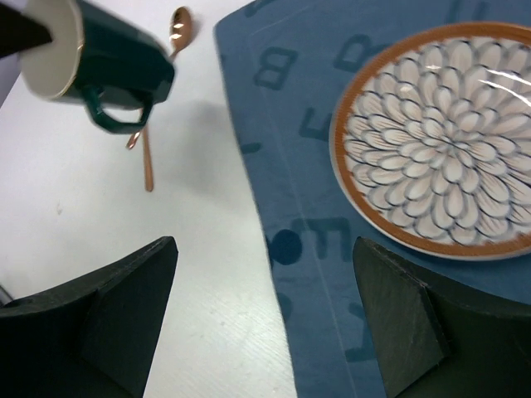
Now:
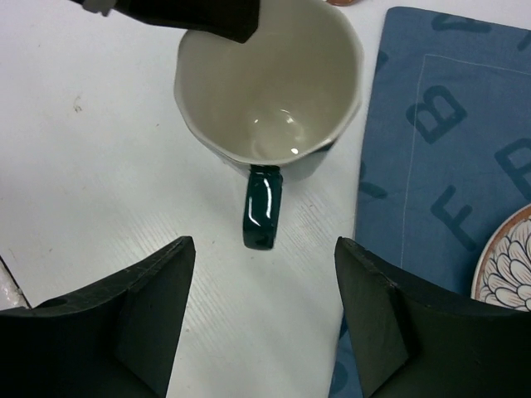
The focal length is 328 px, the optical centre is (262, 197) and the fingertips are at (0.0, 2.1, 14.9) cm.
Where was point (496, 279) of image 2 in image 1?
[375, 154]
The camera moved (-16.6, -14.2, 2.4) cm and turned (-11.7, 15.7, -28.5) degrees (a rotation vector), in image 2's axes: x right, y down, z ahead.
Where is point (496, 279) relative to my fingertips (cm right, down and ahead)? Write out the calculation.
Same point in image 1: (375, 154)
Lens distortion: small
Corrected for the turn = (375, 154) rotated by (11.7, -15.7, 28.5) degrees = (309, 127)
Shift in x = 309 − 496 = -187 px
Pixels from centre = 309 − 262 = 47 px
Depth = (focal length × move right − pixels from centre × move ahead) ÷ shift = (328 × (-16.6) − 47 × 2.4) ÷ (-187) = (-5444.8 − 112.8) ÷ (-187) = -5557.6 ÷ (-187) = 29.7 cm
Right of the camera ≈ 21.5 cm
Down from the camera ≈ 7.5 cm
From the fingertips = (right, down, depth) − fingertips = (21.5, 7.5, 29.7) − (0.0, 2.1, 14.9) = (21.5, 5.4, 14.8) cm
Between the fingers? no
